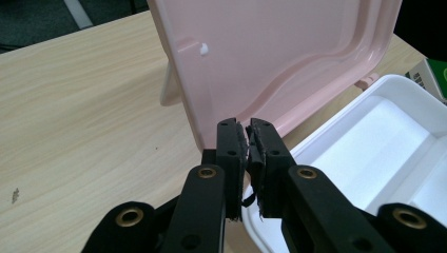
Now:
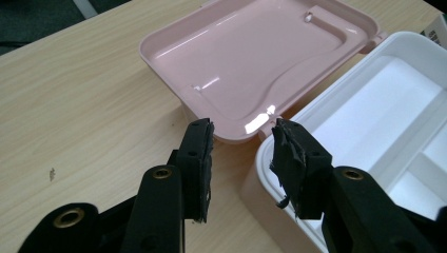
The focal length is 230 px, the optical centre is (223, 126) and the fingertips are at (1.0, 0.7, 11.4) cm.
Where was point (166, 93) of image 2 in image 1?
[152, 113]
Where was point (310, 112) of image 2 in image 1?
[305, 147]
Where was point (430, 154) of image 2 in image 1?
[419, 202]
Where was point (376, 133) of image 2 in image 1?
[367, 175]
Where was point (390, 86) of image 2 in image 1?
[381, 127]
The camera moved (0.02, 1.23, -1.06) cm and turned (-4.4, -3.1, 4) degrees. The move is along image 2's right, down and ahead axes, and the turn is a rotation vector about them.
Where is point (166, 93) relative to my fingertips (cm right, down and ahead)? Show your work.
Match in image 1: (152, 113)
Lens distortion: small
Without the rotation = (152, 113) rotated by (4.4, 3.1, -4) degrees = (164, 100)
Parallax in y = 100 − 93 = 7 px, too small to triangulate
Depth by eye ≈ 32.9 cm
Right of the camera ≈ -8.3 cm
Down from the camera ≈ -4.8 cm
Offset = (right, down, depth) − fingertips = (-8.3, -4.8, 32.9) − (1.0, 0.7, 11.4) = (-9.3, -5.5, 21.5) cm
Would the fingertips close on that exact spot? no
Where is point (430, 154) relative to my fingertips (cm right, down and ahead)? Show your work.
Match in image 1: (419, 202)
Lens distortion: small
Without the rotation = (419, 202) rotated by (4.4, 3.1, -4) degrees = (442, 172)
Parallax in y = 172 − 154 = 18 px
Pixels from centre = 172 − 126 = 46 px
Depth = (focal length × move down − pixels from centre × move ahead) / parallax = (230 × 1.23 − 46 × (-1.06)) / 18 = (282.9 − (-48.76)) / 18 = 331.66 / 18 = 18.4 cm
Right of the camera ≈ 16.8 cm
Down from the camera ≈ 2.3 cm
Offset = (right, down, depth) − fingertips = (16.8, 2.3, 18.4) − (1.0, 0.7, 11.4) = (15.8, 1.6, 7.0) cm
Would the fingertips close on that exact spot? no
